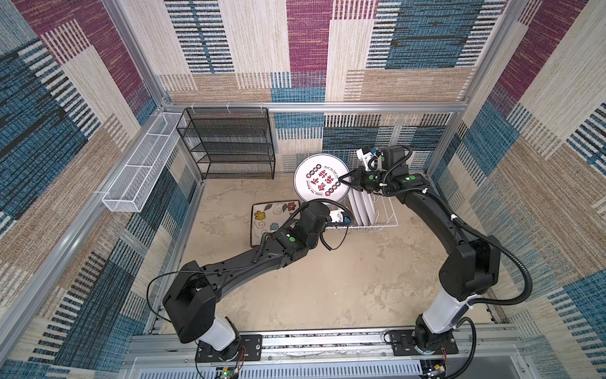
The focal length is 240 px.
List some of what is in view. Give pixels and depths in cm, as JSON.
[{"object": "black wire shelf", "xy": [229, 143], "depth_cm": 112.1}]
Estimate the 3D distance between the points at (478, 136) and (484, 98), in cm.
13.6
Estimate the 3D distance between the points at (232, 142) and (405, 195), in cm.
82.7
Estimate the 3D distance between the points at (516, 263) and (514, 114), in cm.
58.1
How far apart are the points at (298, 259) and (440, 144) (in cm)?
90.8
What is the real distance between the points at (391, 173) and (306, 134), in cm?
54.1
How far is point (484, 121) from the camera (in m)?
0.878
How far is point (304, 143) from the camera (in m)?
1.133
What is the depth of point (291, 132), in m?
1.091
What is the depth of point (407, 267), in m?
0.916
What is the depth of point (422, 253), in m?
0.947
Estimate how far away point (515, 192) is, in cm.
75.4
